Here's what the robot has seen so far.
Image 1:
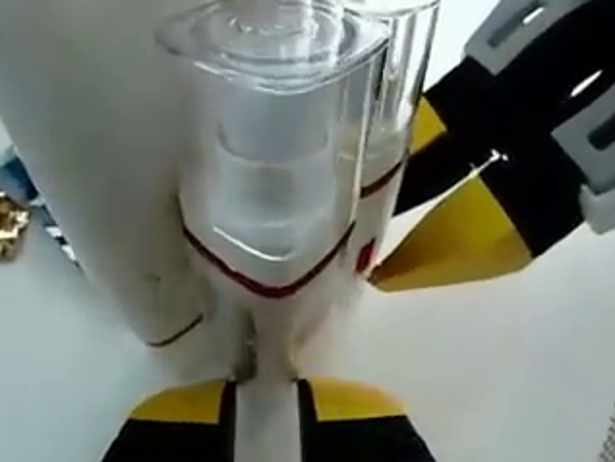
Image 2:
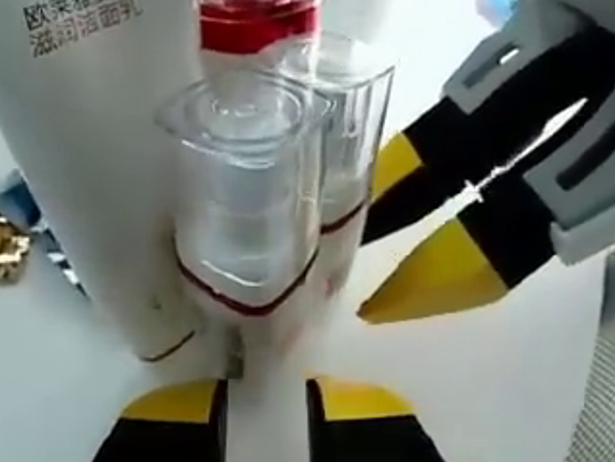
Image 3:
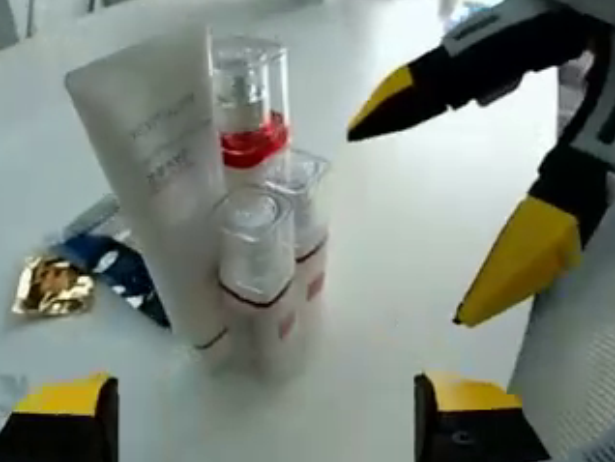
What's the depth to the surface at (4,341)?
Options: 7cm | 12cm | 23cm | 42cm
23cm
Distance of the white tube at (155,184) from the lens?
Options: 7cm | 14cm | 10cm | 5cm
14cm
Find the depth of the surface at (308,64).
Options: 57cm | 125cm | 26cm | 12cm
57cm
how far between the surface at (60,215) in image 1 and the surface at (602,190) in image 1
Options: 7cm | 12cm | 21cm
12cm
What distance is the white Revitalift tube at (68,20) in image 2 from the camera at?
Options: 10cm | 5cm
5cm
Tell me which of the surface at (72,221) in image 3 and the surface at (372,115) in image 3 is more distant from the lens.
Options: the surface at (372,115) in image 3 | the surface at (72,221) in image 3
the surface at (72,221) in image 3
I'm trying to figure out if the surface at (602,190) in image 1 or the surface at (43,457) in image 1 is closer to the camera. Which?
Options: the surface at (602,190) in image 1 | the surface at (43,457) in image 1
the surface at (602,190) in image 1
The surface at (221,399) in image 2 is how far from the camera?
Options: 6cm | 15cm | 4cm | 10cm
10cm
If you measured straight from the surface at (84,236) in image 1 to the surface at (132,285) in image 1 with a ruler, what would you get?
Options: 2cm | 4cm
2cm
